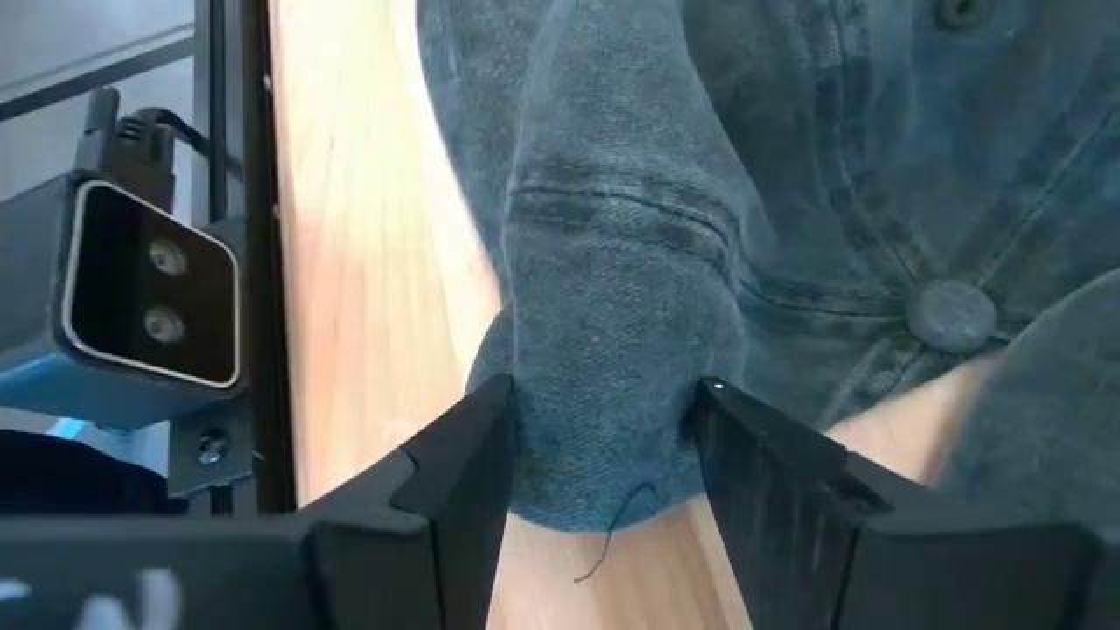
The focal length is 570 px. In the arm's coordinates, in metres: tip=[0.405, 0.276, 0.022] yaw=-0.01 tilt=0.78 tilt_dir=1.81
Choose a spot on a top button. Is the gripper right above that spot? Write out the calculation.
Top button: at (951, 314)
Spot straight below the gripper: (613, 409)
Offset right in the image ~ 0.075 m
Offset up in the image ~ 0.025 m
Image right, in the arm's axes = (cos(yaw), sin(yaw)) = (cos(-0.01), sin(-0.01)) = (1.000, -0.010)
Image up, in the arm's axes = (-sin(yaw), cos(yaw)) = (0.010, 1.000)
Move = offset right * image right + offset up * image up = 0.075 * (1.000, -0.010) + 0.025 * (0.010, 1.000) = (0.075, 0.024) m
Goal = tip + move = (0.405, 0.276) + (0.075, 0.024) = (0.480, 0.300) m
Distance to move = sqrt(0.075**2 + 0.024**2) = 0.079 m
Lined up (within 0.02 m)? 0.079 >= 0.02, so no
